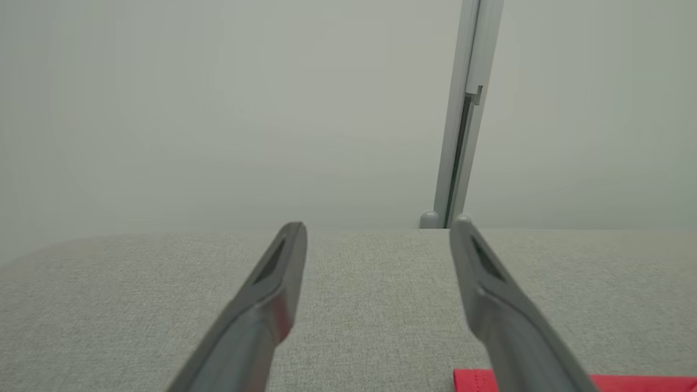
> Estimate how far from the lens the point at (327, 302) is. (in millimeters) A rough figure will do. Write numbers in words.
three hundred five millimetres
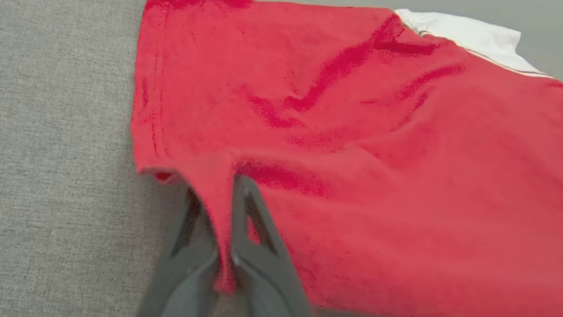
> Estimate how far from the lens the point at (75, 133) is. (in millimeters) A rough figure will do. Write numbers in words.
two hundred ten millimetres
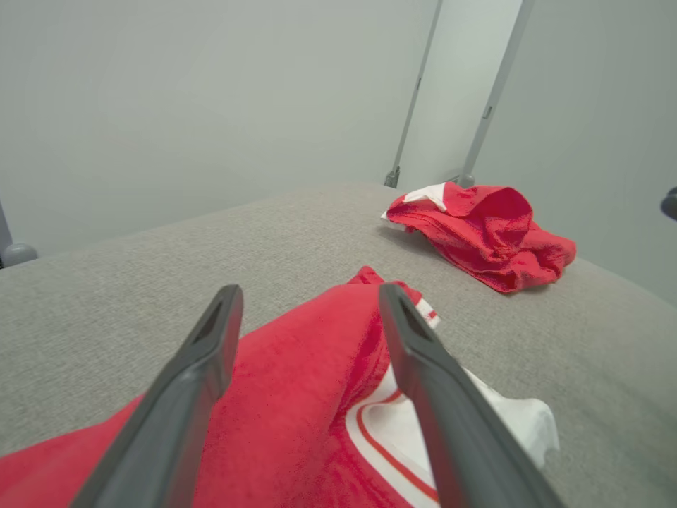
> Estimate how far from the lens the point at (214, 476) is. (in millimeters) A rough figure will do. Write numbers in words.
ninety-seven millimetres
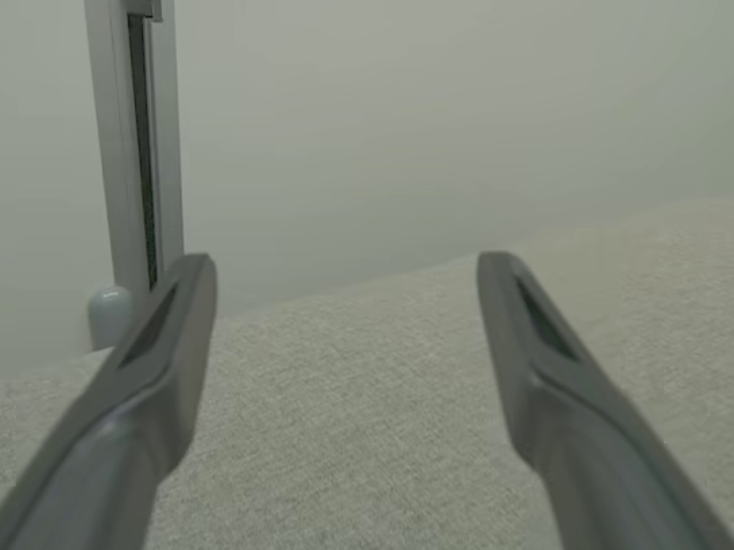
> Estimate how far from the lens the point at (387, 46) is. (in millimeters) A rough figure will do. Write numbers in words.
six hundred eleven millimetres
